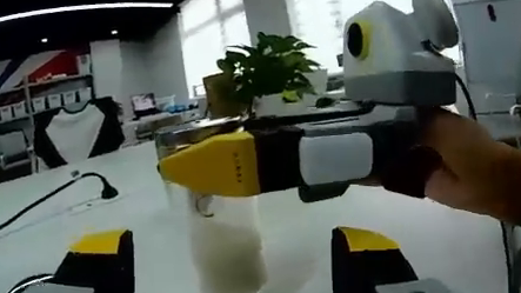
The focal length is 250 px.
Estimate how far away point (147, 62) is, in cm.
524.6
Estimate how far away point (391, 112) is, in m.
0.11
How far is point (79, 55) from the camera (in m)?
4.25
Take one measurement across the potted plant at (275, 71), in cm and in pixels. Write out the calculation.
Actual span ≈ 31.8 cm
Endpoints: (232, 90), (307, 58)
Apparent span = √((307 − 232)² + (90 − 58)²) = 82 px
